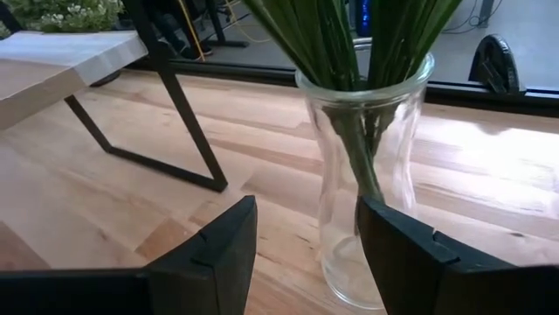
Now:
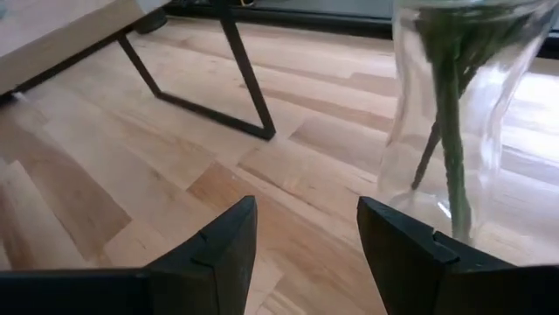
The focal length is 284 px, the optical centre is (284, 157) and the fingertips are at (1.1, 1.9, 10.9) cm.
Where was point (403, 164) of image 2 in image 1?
[342, 212]
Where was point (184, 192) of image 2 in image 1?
[133, 254]
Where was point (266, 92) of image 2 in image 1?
[217, 143]
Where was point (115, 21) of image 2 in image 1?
[57, 94]
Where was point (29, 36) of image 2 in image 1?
out of view
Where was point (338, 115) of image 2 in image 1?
[286, 164]
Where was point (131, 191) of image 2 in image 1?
[74, 256]
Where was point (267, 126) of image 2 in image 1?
[218, 178]
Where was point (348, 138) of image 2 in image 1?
[295, 186]
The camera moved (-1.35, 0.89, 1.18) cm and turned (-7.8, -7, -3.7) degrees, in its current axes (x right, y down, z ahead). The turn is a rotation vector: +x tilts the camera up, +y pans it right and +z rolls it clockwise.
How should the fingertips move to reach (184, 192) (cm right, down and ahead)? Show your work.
Same point in image 1: (133, 254)
Lens distortion: small
With the camera's turn undone = (133, 254) rotated by (7.8, 7, 3.7) degrees = (175, 201)
Parallax in x = 175 - 184 = -9 px, too small to triangulate
Estimated depth ≈ 24.2 cm
Right of the camera = (x - centre x) × depth / focal length = (184 - 284) × 24.2 / 284 = -8.5 cm
Down from the camera = (y - centre y) × depth / focal length = (192 - 157) × 24.2 / 284 = 3.0 cm
From the fingertips = (right, down, depth) - fingertips = (-8.5, 3.0, 24.2) - (1.1, 1.9, 10.9) = (-9.6, 1.1, 13.3) cm
Between the fingers? no
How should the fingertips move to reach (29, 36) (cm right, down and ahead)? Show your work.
Same point in image 1: out of view, so can't triangulate
Estimated depth ≈ 12.3 cm
Right of the camera ≈ -11.2 cm
Down from the camera ≈ -5.3 cm
From the fingertips = (right, down, depth) - fingertips = (-11.2, -5.3, 12.3) - (1.1, 1.9, 10.9) = (-12.3, -7.2, 1.4) cm
Between the fingers? no
